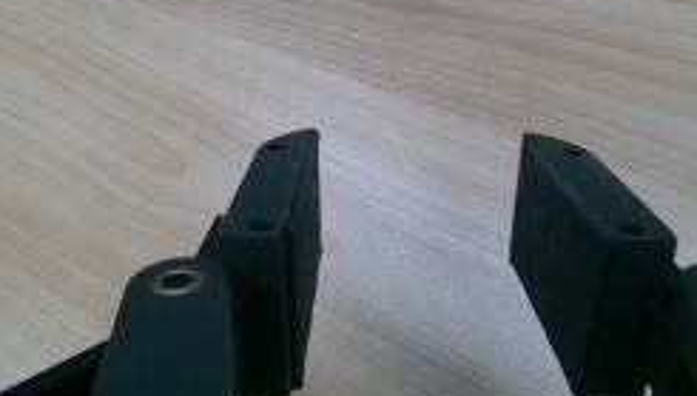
**Question:** Along the viewing direction, how far away is the surface at (376,101) (mm)? Leave out the unit.
**Answer:** 172

**Question:** Need depth of the surface at (678,377) from the camera. I need it in mm. Leave out the unit.
**Answer:** 70

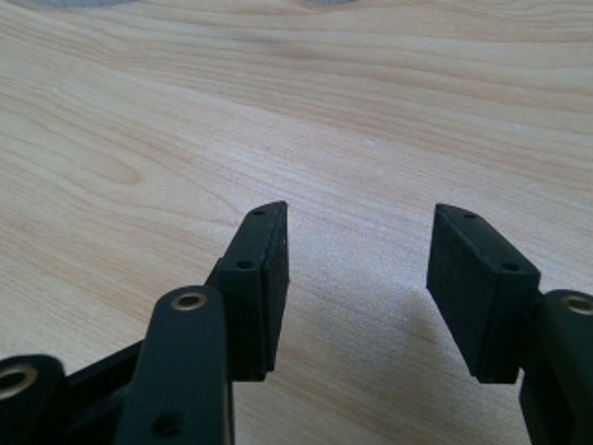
**Question:** Along the viewing direction, how far away is the surface at (545,316) (mm)? Leave out the unit.
**Answer:** 65

**Question:** Need depth of the surface at (17,169) from the camera. I need it in mm. Leave out the unit.
**Answer:** 164

